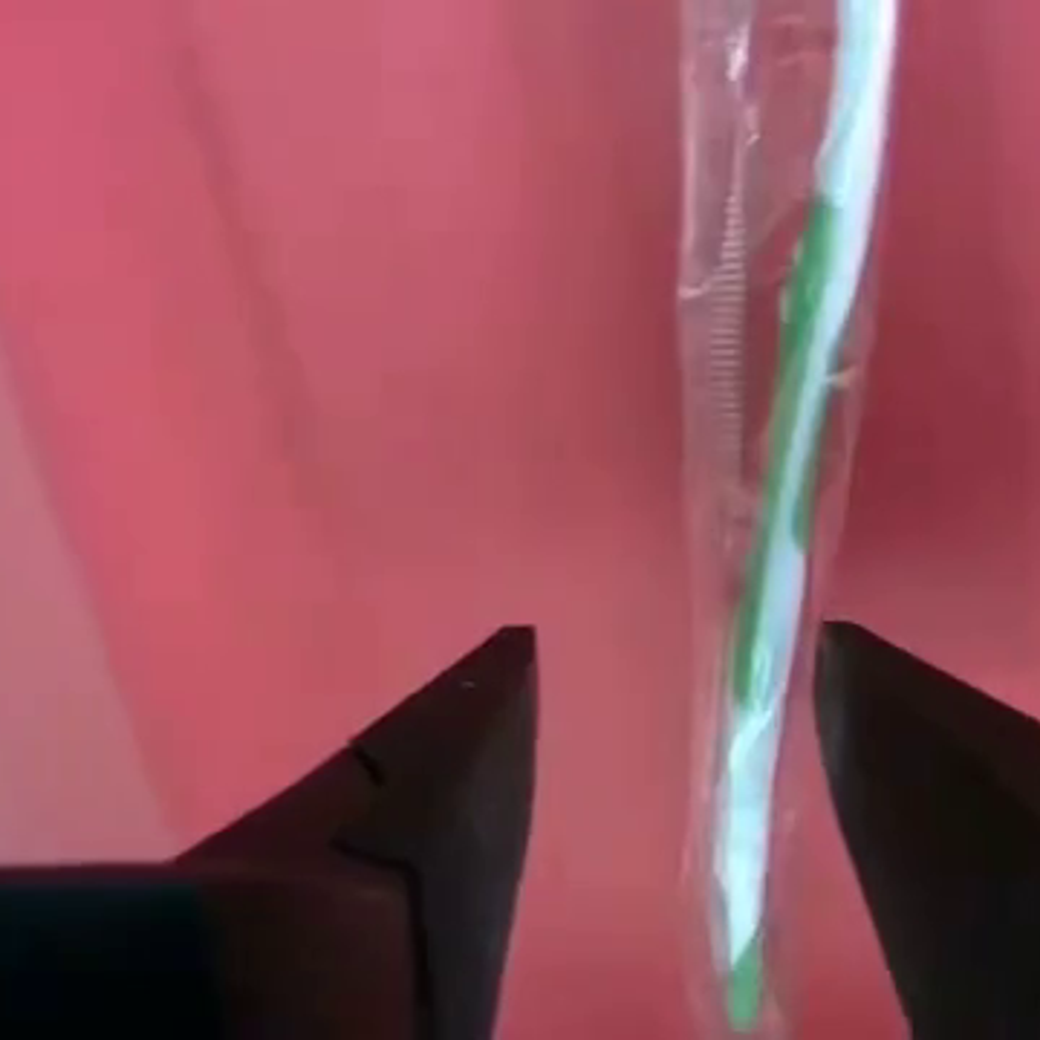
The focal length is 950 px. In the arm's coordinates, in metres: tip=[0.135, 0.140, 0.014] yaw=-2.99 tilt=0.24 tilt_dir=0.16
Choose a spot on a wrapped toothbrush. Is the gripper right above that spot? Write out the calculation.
Wrapped toothbrush: pixel (781, 550)
Spot straight below the gripper: (716, 605)
Offset right in the picture ≈ 0.007 m
Offset up in the picture ≈ 0.009 m
Picture right, in the arm's axes = (cos(yaw), sin(yaw)) = (cos(-2.99), sin(-2.99)) = (-0.989, -0.151)
Picture up, in the arm's axes = (-sin(yaw), cos(yaw)) = (0.151, -0.989)
Move = offset right * picture right + offset up * picture up = 0.007 * (-0.989, -0.151) + 0.009 * (0.151, -0.989) = (-0.006, -0.010) m
Target = tip + move = (0.135, 0.140) + (-0.006, -0.010) = (0.129, 0.130) m
Distance to move = sqrt((-0.006)^2 + (-0.010)^2) = 0.012 m
Lined up (within 0.02 m)? 0.012 < 0.02, so yes
